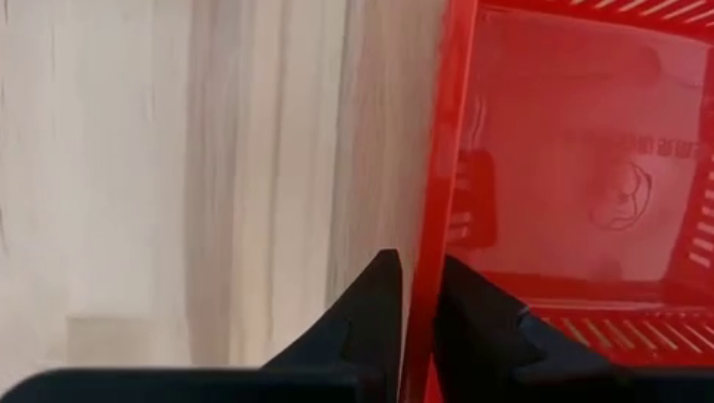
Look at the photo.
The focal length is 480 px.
point (319,271) z-depth (centimeters) = 29.7
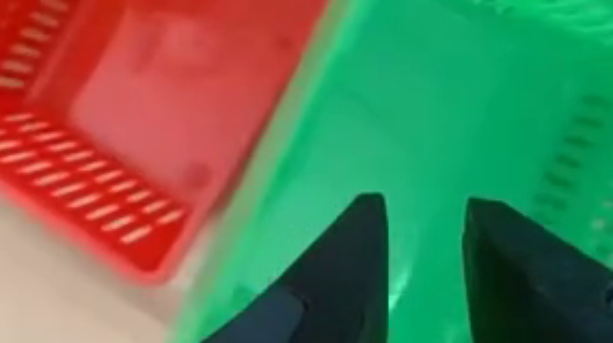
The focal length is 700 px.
point (130,44) z-depth (centimeters) = 28.6
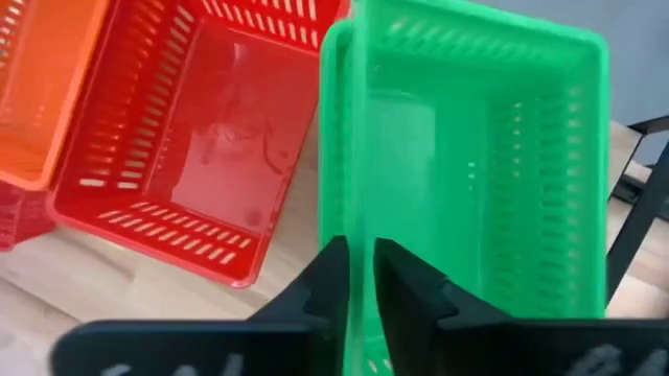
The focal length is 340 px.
point (399,66) z-depth (centimeters) = 15.5
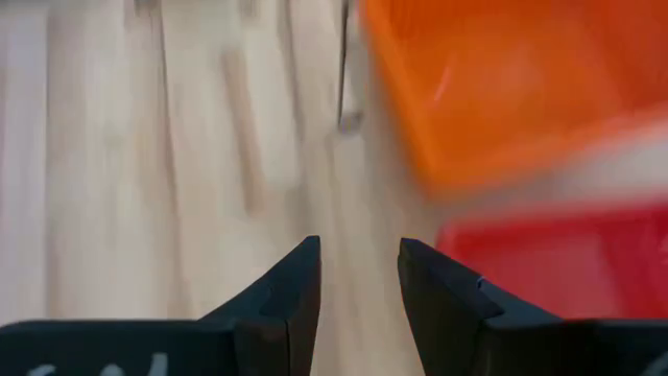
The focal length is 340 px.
point (104,279) z-depth (centimeters) = 34.0
